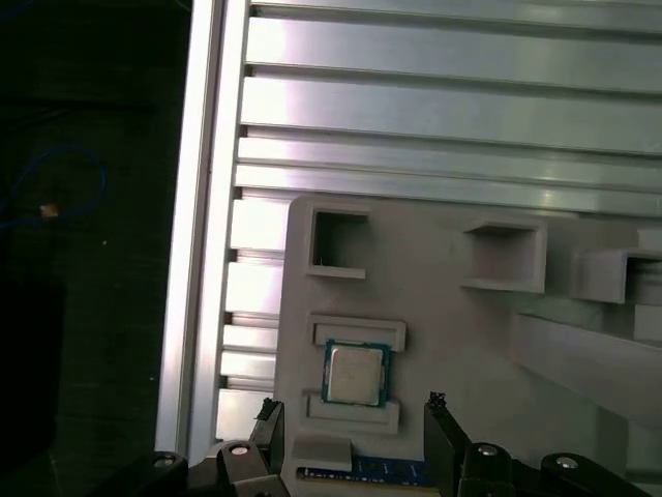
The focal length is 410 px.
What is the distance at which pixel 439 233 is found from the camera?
0.831 feet

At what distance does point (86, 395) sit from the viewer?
3.644 ft

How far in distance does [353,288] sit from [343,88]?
12.8 centimetres

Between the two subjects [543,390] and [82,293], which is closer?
[543,390]

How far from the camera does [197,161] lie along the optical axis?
262 millimetres

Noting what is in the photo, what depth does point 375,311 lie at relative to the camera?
0.25m

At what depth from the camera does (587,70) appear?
10.32 inches

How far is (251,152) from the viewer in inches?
10.36

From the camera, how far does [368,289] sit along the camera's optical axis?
0.828ft

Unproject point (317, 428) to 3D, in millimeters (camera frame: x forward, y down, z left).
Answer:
(248, 106, 9)

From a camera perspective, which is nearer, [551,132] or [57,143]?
[551,132]

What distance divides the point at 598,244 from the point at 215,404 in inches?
10.28

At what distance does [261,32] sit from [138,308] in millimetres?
1027

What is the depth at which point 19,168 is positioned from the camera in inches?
44.73

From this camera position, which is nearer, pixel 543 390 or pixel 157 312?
pixel 543 390

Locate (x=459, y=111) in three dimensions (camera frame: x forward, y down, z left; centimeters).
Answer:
(26.2, -9.2, -8.3)

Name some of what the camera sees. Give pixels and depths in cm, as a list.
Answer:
- blue-edged memory stick (363, 474): 22.8 cm
- cpu (357, 372): 23.6 cm

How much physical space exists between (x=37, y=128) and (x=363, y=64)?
4.085ft
